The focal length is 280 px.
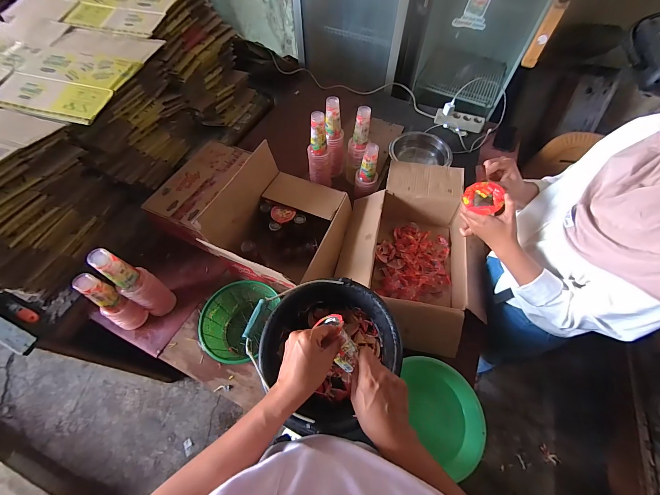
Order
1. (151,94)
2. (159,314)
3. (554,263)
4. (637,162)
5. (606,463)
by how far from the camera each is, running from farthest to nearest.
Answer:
(606,463), (151,94), (159,314), (554,263), (637,162)

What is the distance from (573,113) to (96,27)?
2.045 m

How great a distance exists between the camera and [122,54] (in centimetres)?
79.9

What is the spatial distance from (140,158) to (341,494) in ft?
3.298

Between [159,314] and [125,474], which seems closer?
[159,314]

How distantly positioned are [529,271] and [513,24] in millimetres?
1441

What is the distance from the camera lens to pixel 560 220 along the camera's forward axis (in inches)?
21.21

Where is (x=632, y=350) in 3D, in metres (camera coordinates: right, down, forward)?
(1.126, 0.385, 1.054)

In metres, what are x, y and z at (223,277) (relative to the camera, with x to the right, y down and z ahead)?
(-0.323, 0.091, 0.856)

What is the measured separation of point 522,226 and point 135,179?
1072 millimetres

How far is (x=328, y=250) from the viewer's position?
2.619 ft

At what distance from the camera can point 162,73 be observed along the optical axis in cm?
90.6

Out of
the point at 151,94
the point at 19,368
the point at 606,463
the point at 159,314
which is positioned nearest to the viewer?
the point at 159,314

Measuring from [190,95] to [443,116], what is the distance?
0.999 meters

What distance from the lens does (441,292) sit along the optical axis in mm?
815

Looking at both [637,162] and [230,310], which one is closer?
[637,162]

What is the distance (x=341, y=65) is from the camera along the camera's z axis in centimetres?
139.9

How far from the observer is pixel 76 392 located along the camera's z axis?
1.254 metres

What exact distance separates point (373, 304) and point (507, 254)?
0.948 ft

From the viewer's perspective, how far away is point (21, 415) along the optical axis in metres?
1.235

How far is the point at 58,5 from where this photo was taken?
0.926 m

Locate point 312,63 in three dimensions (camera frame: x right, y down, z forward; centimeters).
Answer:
(-9.0, -93.9, 143.7)

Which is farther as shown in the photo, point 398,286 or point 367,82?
point 367,82
